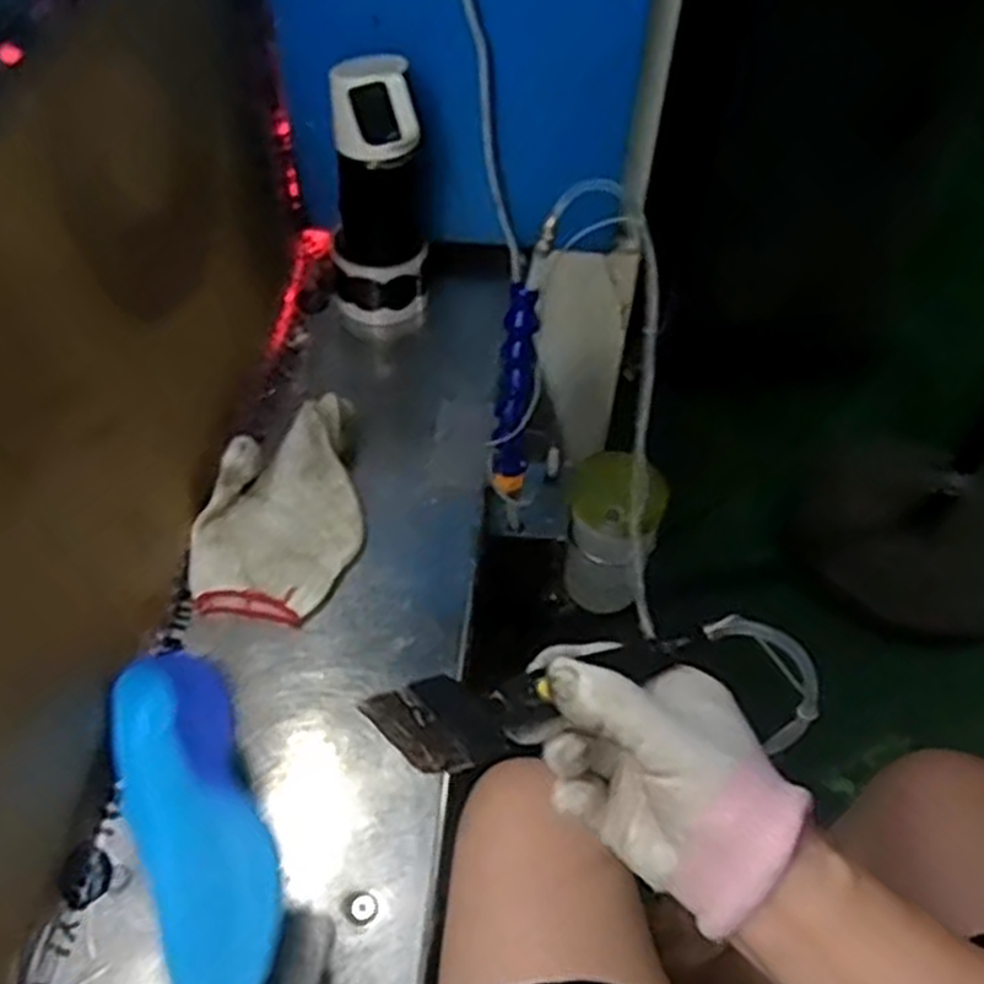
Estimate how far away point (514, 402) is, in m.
0.659
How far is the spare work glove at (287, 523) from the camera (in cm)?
65.4
